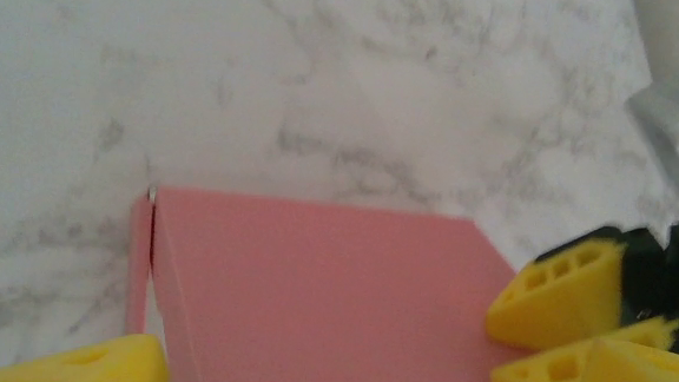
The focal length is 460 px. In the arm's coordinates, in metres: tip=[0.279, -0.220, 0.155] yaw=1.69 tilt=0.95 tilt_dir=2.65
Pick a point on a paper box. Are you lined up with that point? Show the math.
Paper box: pixel (325, 327)
Where the gripper would land, going straight down: (250, 345)
Offset right in the image ≈ 0.031 m
Offset up in the image ≈ 0.005 m
Image right, in the arm's axes = (cos(yaw), sin(yaw)) = (cos(1.69), sin(1.69)) = (-0.119, 0.993)
Image up, in the arm's axes = (-sin(yaw), cos(yaw)) = (-0.993, -0.119)
Move = offset right × image right + offset up × image up = 0.031 × (-0.119, 0.993) + 0.005 × (-0.993, -0.119) = (-0.009, 0.030) m
Target = tip + move = (0.279, -0.220) + (-0.009, 0.030) = (0.270, -0.190) m
Distance to move = √((-0.009)² + 0.030²) = 0.031 m
Lined up (within 0.02 m)? 0.031 ≥ 0.02, so no
